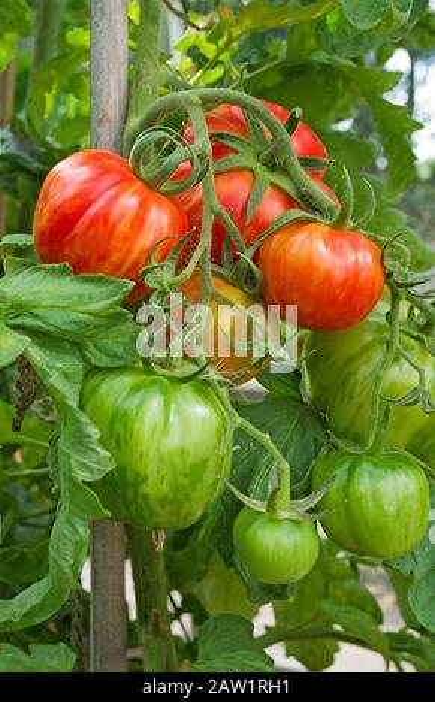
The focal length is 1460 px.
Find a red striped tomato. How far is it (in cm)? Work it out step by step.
Position in the image: (103, 218)
Opposite edges: (41, 193), (174, 245)
Span in pixels = sqrt((174 - 41)**2 + (245 - 193)**2) = 143 px
True span ~ 5.5 cm
Depth = focal length * true span / span in pixels = 1460 * 5.5 / 143 = 56.2 cm
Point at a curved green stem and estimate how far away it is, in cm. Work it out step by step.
Position in the image: (271, 126)
Opposite edges: (174, 93), (337, 208)
Span in pixels = sqrt((337 - 174)**2 + (208 - 93)**2) = 199 px
True span ~ 8.0 cm
Depth = focal length * true span / span in pixels = 1460 * 8.0 / 199 = 58.7 cm
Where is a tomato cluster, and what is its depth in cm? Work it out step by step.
Position in the image: (192, 411)
Opposite edges: (102, 151), (366, 554)
Span in pixels = sqrt((366 - 102)**2 + (554 - 151)**2) = 482 px
True span ~ 18.7 cm
Depth = focal length * true span / span in pixels = 1460 * 18.7 / 482 = 56.6 cm
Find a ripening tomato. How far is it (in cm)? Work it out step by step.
Position in the image: (244, 179)
Opposite edges: (193, 244), (301, 123)
Span in pixels = sqrt((301 - 193)**2 + (244 - 123)**2) = 162 px
True span ~ 6.6 cm
Depth = focal length * true span / span in pixels = 1460 * 6.6 / 162 = 59.5 cm
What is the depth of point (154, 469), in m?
0.522
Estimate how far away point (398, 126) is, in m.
0.785
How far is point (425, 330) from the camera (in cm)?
62.2
